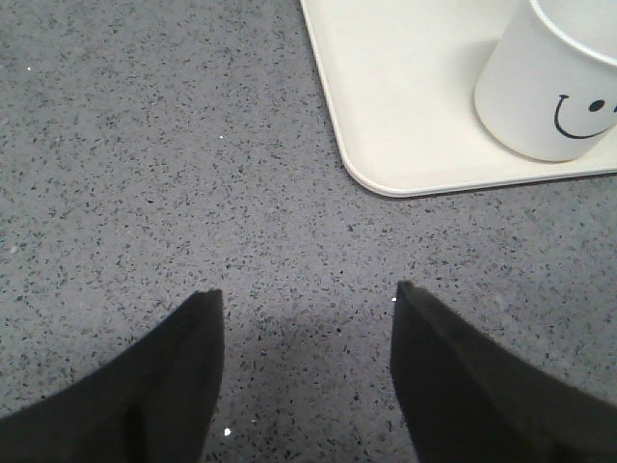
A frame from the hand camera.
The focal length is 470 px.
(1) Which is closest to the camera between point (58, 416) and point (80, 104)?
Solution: In the depth comparison of point (58, 416) and point (80, 104), the closer one is point (58, 416).
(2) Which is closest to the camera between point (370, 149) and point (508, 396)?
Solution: In the depth comparison of point (370, 149) and point (508, 396), the closer one is point (508, 396).
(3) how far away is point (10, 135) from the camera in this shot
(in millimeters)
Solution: Along the camera's viewing axis, point (10, 135) is 281 mm out.
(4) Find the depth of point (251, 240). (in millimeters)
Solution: From the lens, point (251, 240) is about 263 mm away.
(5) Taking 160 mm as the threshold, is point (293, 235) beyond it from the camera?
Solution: yep
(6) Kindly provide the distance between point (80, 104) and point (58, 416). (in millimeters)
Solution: Between point (80, 104) and point (58, 416), the distance is 270 mm.
